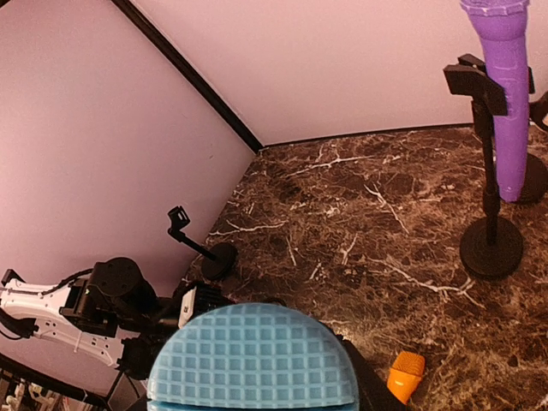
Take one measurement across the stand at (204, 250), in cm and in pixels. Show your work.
Actual size ≈ 17.9 cm
Edges: (171, 226), (230, 270)
Apparent size = √((230 − 171)² + (270 − 226)²) = 74 px
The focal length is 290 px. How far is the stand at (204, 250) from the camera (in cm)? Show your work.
Depth = focal length × actual size / apparent size = 290 × 17.9 / 74 = 70.1 cm
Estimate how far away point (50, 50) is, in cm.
56.5
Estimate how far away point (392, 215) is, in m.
0.529
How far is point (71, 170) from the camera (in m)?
0.645
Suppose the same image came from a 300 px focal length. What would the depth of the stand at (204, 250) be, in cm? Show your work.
Depth = focal length × actual size / apparent size = 300 × 17.9 / 74 = 72.6 cm
